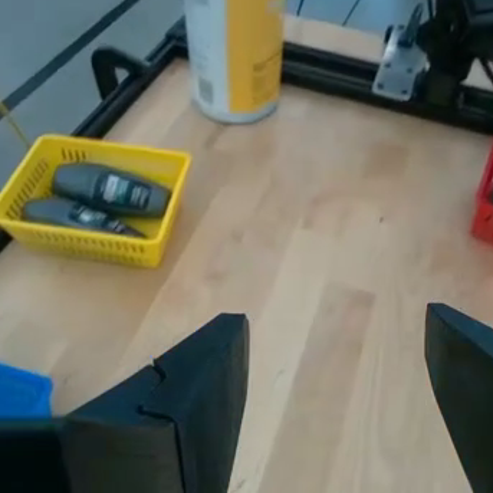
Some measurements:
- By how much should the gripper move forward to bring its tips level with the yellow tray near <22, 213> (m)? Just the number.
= 0.302
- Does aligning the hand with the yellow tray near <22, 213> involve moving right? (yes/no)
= no
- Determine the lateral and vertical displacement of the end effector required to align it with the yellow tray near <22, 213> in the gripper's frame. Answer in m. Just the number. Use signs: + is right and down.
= [-0.254, 0.065]
